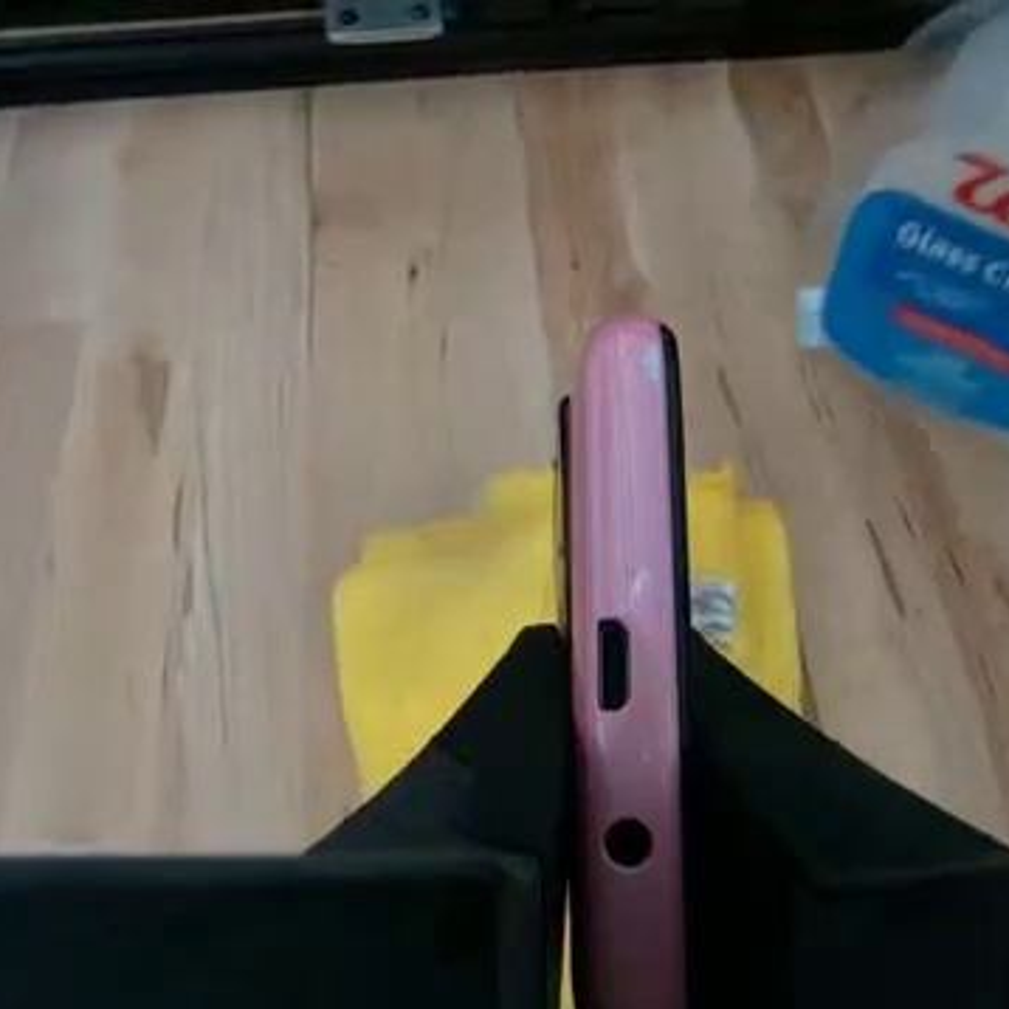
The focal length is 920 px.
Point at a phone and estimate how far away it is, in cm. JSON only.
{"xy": [627, 615], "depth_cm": 8.3}
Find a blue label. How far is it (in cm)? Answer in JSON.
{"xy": [990, 328], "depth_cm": 28.5}
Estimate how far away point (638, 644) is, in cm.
8.2
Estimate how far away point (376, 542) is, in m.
0.284
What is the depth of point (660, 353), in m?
0.092
